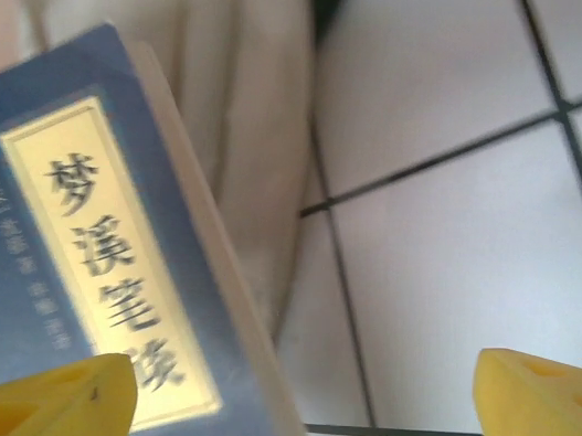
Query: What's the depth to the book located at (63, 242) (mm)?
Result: about 119 mm
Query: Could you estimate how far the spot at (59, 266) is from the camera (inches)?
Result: about 4.8 in
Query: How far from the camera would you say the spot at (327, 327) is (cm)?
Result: about 20.1 cm
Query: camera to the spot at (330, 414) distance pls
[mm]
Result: about 198 mm
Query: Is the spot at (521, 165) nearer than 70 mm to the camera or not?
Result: nope
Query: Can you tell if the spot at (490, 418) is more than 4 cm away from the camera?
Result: yep
